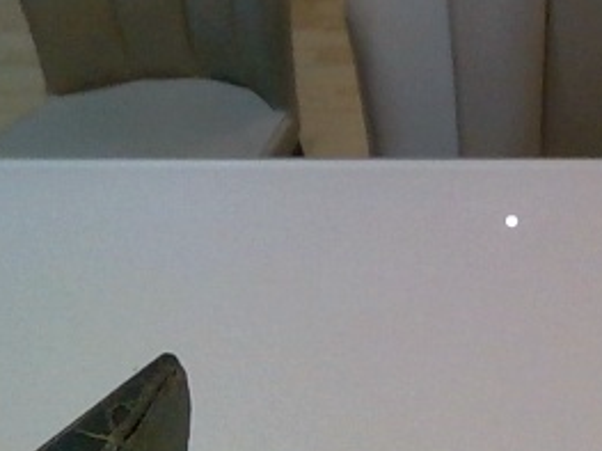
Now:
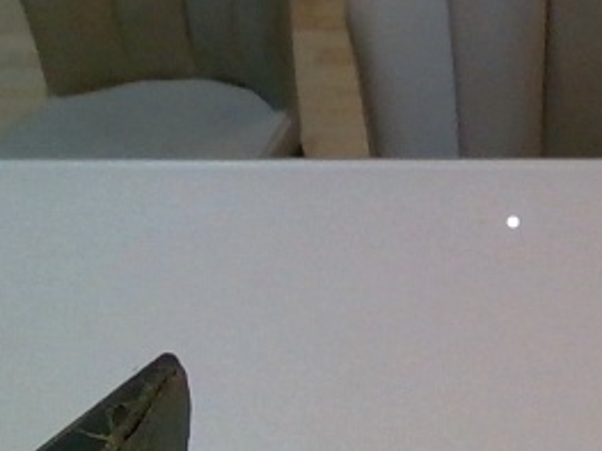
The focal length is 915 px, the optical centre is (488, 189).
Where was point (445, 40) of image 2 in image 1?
[444, 39]
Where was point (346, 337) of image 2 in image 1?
[346, 337]
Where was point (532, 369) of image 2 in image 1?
[532, 369]
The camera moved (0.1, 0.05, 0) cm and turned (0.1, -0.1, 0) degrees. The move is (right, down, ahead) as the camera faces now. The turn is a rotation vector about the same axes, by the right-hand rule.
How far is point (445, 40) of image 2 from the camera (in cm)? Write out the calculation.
Match in image 1: (444, 39)
Lens distortion: small
With the camera's turn undone = (444, 39) rotated by (-0.1, 0.1, 0) degrees = (446, 41)
Shift in x = 446 - 445 = 1 px, too small to triangulate
Estimated depth ~ 104.1 cm
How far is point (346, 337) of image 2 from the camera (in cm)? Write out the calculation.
Match in image 1: (346, 337)
Lens distortion: small
With the camera's turn undone = (346, 337) rotated by (-0.1, 0.1, 0) degrees = (348, 339)
Shift in x = 348 - 346 = 2 px, too small to triangulate
Estimated depth ~ 64.5 cm
